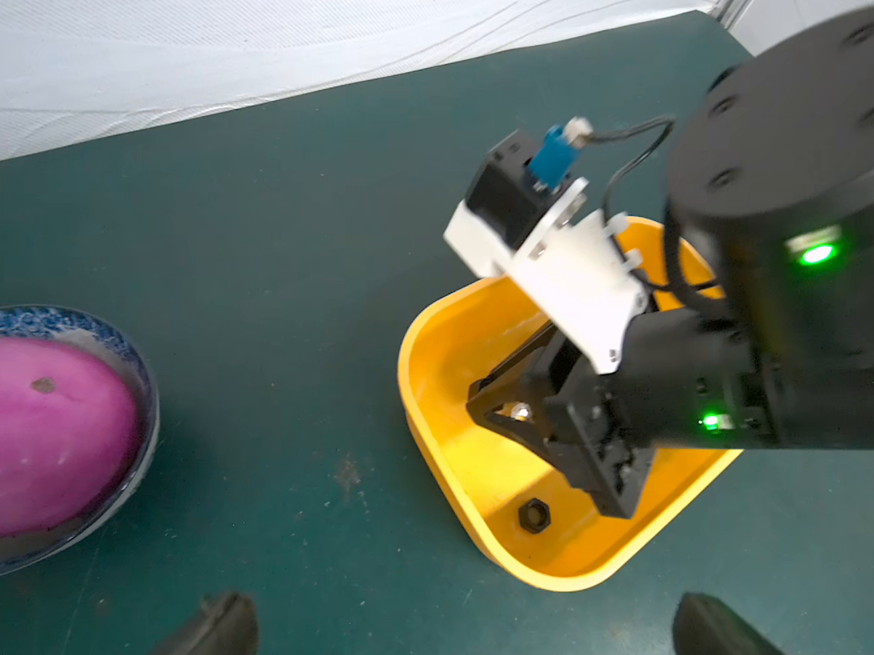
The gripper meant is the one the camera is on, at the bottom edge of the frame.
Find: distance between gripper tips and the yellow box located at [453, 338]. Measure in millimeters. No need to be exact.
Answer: It measures 207mm.
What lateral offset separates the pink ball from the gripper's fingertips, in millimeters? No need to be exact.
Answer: 179mm to the left, approximately.
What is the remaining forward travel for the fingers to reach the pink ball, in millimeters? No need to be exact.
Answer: 84mm or so.
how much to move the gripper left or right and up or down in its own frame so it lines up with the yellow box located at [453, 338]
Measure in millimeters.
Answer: Go 8mm to the left and 29mm down.
